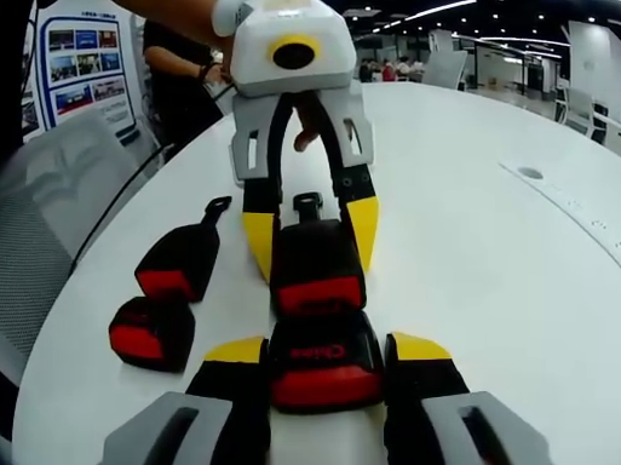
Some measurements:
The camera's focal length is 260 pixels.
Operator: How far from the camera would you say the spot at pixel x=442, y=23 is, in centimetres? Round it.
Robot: The spot at pixel x=442, y=23 sits about 407 cm away.
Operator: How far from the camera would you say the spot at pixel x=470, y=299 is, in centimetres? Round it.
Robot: The spot at pixel x=470, y=299 sits about 13 cm away.
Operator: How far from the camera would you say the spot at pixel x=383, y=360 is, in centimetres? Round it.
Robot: The spot at pixel x=383, y=360 sits about 10 cm away.
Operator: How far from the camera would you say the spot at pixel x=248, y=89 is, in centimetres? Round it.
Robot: The spot at pixel x=248, y=89 sits about 13 cm away.
